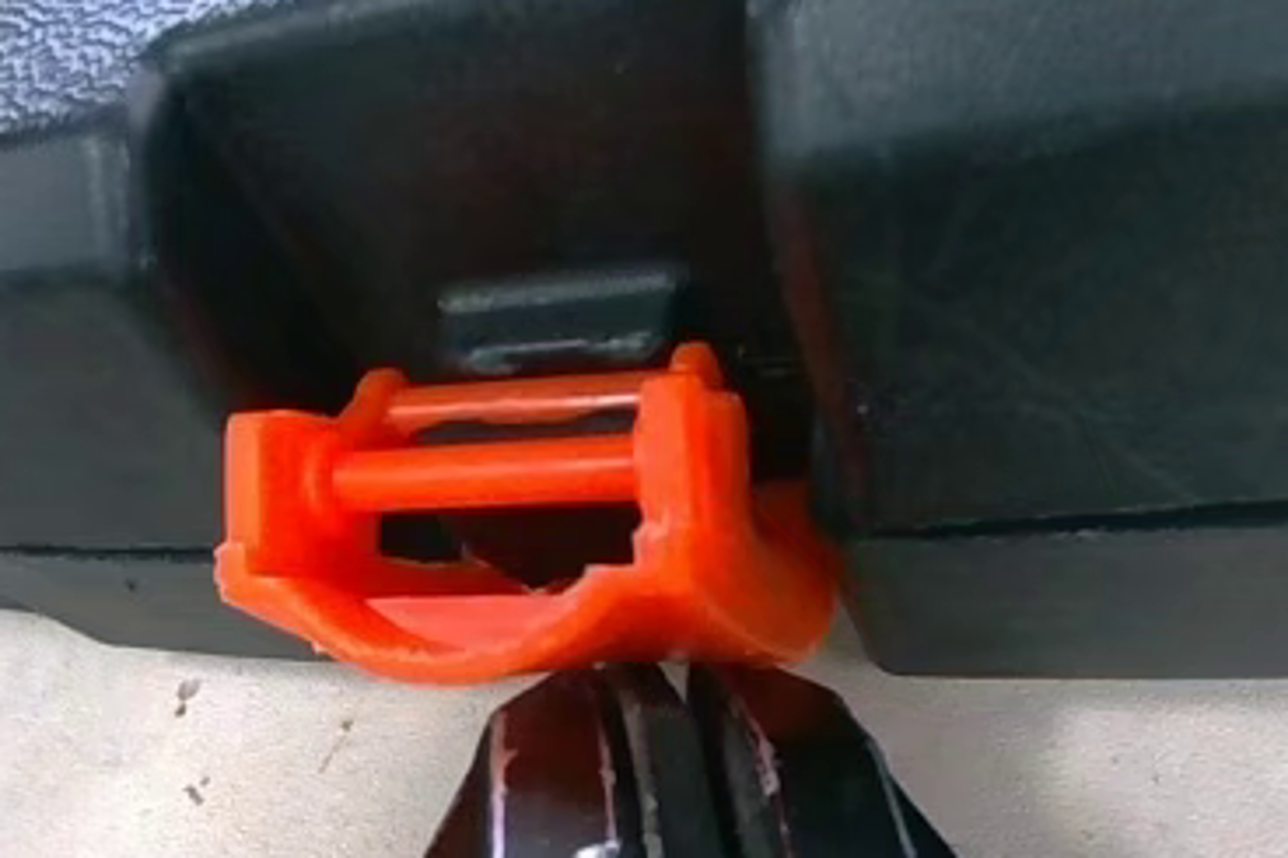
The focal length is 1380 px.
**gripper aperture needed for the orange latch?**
0.6 inches wide.

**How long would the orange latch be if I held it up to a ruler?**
I'd say 1.3 inches.

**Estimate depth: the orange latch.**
The camera is 2.8 inches from the orange latch.

